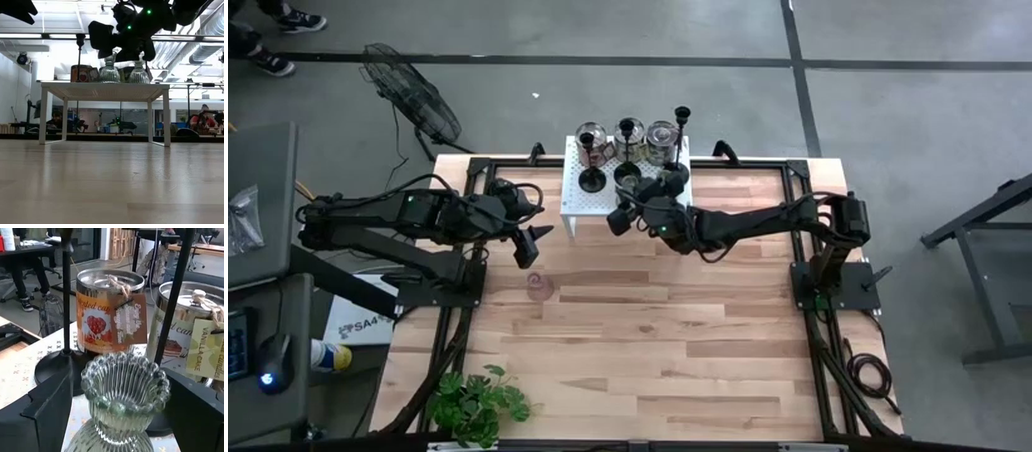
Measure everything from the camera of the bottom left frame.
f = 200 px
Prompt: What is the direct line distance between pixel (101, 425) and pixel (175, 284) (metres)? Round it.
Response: Close to 0.09m.

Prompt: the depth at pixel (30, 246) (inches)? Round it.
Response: Pixel (30, 246) sits about 86in away.

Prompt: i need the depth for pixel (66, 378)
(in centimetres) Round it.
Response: The depth is 9cm.

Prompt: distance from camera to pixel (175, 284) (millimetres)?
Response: It's about 125mm away.

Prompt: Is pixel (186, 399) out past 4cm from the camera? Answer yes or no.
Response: yes

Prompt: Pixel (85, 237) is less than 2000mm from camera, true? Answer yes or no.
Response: no

